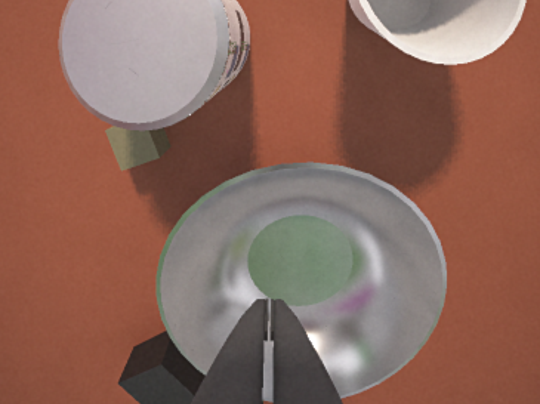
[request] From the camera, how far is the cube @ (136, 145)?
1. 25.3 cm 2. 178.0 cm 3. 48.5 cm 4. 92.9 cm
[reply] 1
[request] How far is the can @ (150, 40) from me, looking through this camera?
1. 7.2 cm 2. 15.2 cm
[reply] 2
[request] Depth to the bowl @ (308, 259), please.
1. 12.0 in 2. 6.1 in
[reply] 1
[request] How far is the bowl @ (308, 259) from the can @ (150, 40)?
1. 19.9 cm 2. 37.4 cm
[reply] 1
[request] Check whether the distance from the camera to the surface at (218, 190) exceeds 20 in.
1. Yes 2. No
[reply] 2
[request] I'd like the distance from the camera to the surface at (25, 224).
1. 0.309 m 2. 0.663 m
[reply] 1
